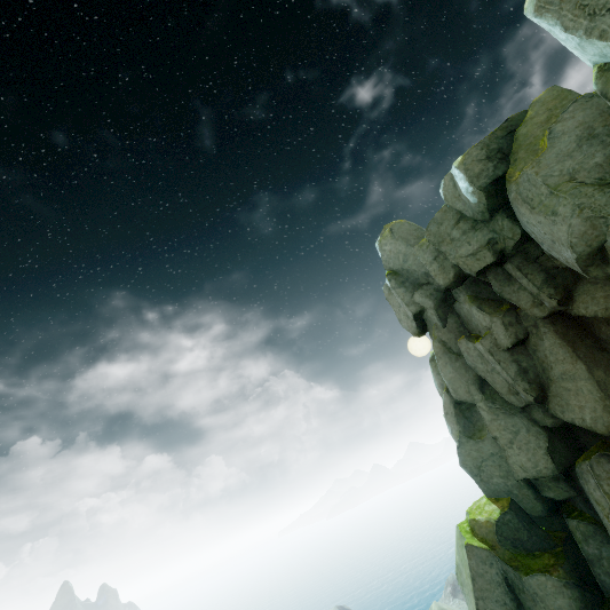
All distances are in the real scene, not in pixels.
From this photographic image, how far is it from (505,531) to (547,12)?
55.2 ft

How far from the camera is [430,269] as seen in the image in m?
15.8

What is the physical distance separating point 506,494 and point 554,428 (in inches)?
155

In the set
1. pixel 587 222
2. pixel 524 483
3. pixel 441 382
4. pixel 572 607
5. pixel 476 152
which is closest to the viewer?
pixel 587 222

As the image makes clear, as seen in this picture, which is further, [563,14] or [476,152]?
[476,152]

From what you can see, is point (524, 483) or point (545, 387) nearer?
point (545, 387)

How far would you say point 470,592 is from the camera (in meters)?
14.0

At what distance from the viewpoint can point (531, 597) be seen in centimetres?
1291

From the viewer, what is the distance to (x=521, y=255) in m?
12.3

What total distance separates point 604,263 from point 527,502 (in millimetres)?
10988

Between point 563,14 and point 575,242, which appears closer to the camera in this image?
point 563,14

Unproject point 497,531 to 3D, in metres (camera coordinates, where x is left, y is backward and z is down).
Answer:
(-7.75, -14.71, 9.16)

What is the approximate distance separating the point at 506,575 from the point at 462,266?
11.7m

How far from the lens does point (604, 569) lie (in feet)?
41.7

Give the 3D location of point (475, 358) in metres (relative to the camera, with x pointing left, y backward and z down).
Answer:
(-7.03, -15.33, 2.26)

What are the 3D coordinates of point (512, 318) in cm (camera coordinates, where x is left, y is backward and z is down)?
(-762, -1380, 55)

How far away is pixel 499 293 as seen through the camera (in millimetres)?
13774

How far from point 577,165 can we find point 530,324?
6018 mm

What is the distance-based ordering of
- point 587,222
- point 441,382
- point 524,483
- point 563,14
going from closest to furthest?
point 563,14 < point 587,222 < point 524,483 < point 441,382

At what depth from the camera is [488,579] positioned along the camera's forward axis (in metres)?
13.7

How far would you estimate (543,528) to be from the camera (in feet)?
52.8

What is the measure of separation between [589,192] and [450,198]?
477 cm

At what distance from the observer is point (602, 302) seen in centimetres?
1118
